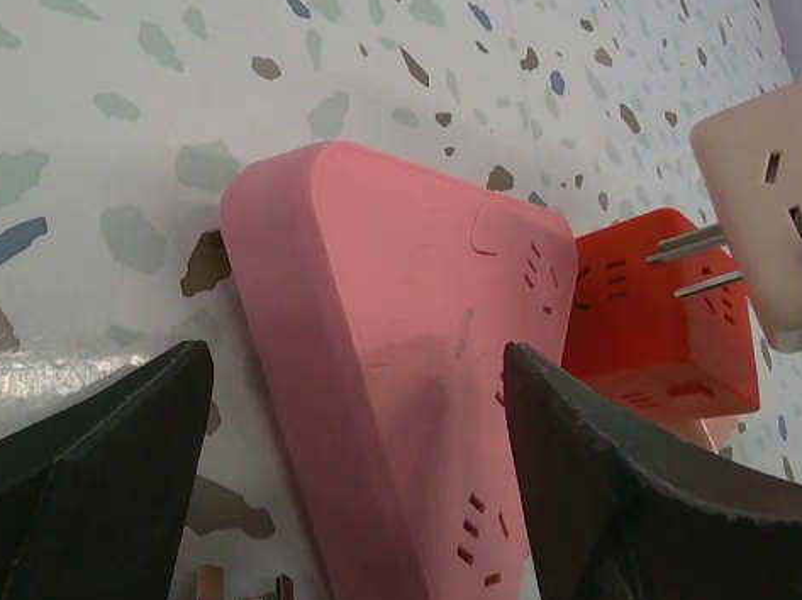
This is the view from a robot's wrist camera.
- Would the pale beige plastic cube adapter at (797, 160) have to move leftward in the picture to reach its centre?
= yes
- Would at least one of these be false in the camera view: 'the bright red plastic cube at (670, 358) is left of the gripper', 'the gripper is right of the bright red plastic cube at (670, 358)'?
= yes
